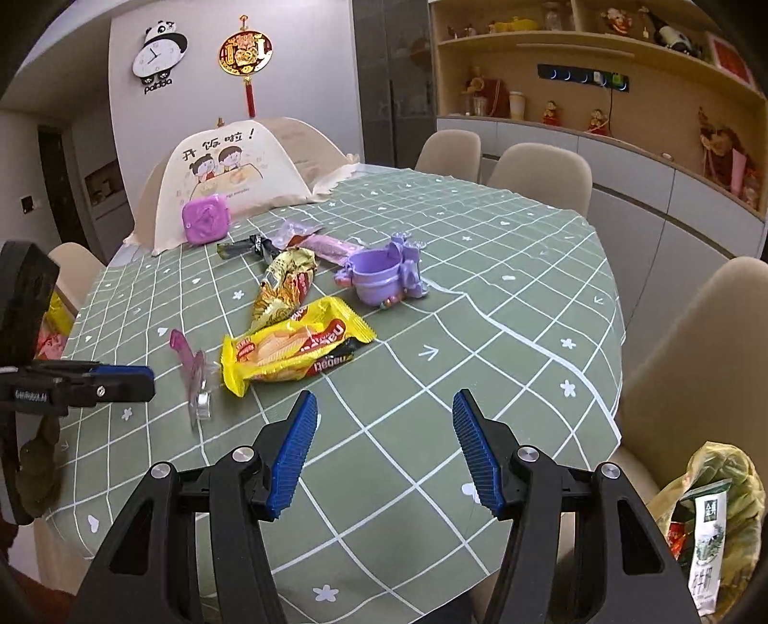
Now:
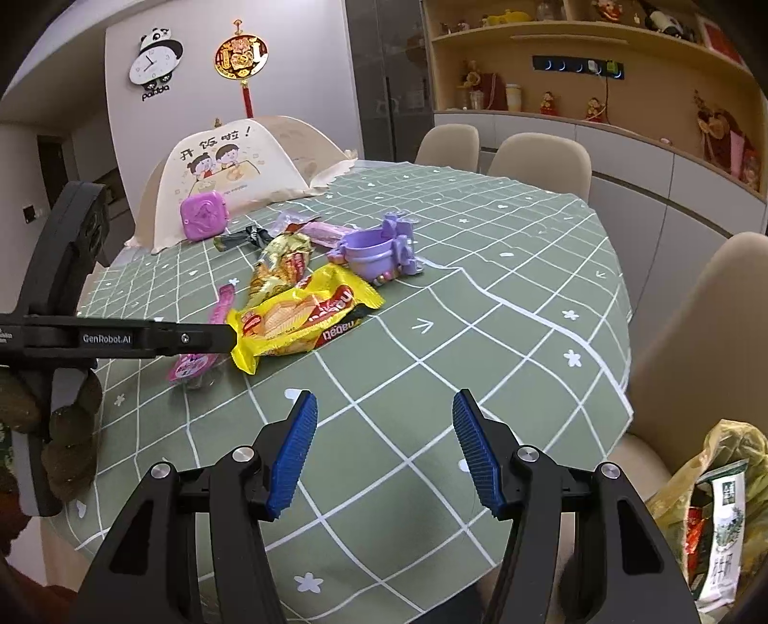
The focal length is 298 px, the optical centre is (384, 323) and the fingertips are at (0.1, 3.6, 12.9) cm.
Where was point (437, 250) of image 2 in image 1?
[441, 270]
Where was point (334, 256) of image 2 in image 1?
[342, 279]
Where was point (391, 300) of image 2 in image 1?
[396, 326]
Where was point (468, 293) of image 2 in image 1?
[472, 319]
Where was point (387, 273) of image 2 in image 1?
[393, 297]
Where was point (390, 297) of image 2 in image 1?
[396, 322]
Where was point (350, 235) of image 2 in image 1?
[357, 256]
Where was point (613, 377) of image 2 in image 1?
[604, 405]
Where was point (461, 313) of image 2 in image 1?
[465, 340]
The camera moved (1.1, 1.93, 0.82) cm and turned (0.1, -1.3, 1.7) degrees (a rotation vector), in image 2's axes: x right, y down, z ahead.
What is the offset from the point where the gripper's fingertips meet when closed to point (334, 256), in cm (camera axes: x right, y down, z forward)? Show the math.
Same point in image 1: (342, 279)
Lens distortion: small
Corrected for the turn = (342, 279) rotated by (-0.1, 1.3, -1.7) degrees = (348, 281)
Shift in y = 281 - 256 = 25 px
Pixels from centre = 281 - 323 = -42 px
Depth = (focal length * move down - pixels from centre * move ahead) / shift = (298 * 1.93 - (-42) * 0.82) / 25 = (575.14 - (-34.44)) / 25 = 609.58 / 25 = 24.4 cm
Right of the camera ~ -4.2 cm
Down from the camera ~ -5.6 cm
From the fingertips = (right, down, depth) - fingertips = (-4.2, -5.6, 24.4) - (0.1, 3.6, 12.9) = (-4.3, -9.2, 11.5) cm
Between the fingers? no
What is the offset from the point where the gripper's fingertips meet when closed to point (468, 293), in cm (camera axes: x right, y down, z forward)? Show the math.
Same point in image 1: (472, 319)
Lens distortion: small
Corrected for the turn = (472, 319) rotated by (-0.1, 1.3, -1.7) degrees = (479, 317)
Shift in y = 317 - 293 = 24 px
Pixels from centre = 317 - 323 = -6 px
Depth = (focal length * move down - pixels from centre * move ahead) / shift = (298 * 1.93 - (-6) * 0.82) / 24 = (575.14 - (-4.92)) / 24 = 580.06 / 24 = 24.2 cm
Right of the camera ~ 7.0 cm
Down from the camera ~ -2.5 cm
From the fingertips = (right, down, depth) - fingertips = (7.0, -2.5, 24.2) - (0.1, 3.6, 12.9) = (6.9, -6.1, 11.3) cm
Between the fingers? no
